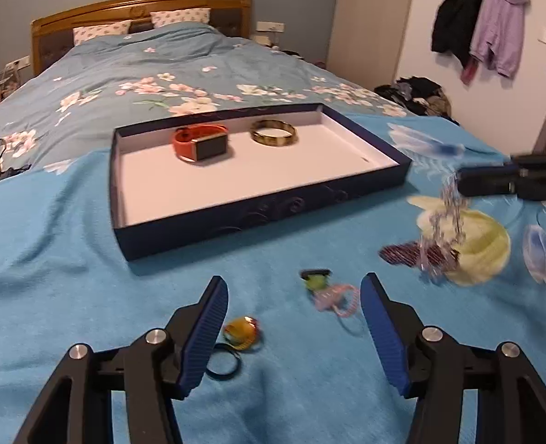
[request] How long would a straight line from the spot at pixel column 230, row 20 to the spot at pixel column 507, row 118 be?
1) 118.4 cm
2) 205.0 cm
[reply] 2
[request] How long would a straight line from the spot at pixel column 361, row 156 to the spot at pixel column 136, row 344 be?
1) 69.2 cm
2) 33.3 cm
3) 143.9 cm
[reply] 2
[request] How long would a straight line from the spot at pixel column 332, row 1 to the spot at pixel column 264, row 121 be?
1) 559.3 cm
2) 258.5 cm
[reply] 2
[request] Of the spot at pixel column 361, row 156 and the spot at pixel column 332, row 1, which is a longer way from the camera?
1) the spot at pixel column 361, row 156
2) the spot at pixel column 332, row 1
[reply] 2
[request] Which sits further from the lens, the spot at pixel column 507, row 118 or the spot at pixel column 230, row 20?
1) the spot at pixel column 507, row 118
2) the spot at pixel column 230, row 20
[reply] 2
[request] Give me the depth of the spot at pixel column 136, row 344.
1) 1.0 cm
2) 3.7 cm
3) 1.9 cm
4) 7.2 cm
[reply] 4
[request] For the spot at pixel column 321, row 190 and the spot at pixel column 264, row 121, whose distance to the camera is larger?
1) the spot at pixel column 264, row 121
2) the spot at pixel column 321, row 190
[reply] 1
